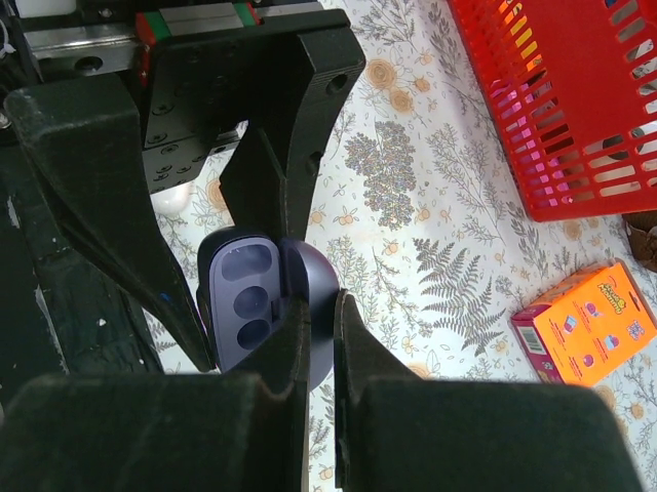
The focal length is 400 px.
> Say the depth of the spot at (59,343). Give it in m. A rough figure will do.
0.37 m
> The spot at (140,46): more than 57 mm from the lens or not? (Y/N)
Y
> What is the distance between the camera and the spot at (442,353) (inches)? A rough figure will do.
18 in
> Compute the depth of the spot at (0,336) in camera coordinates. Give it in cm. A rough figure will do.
36 cm
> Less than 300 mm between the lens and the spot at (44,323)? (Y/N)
N
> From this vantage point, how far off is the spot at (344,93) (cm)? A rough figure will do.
13 cm
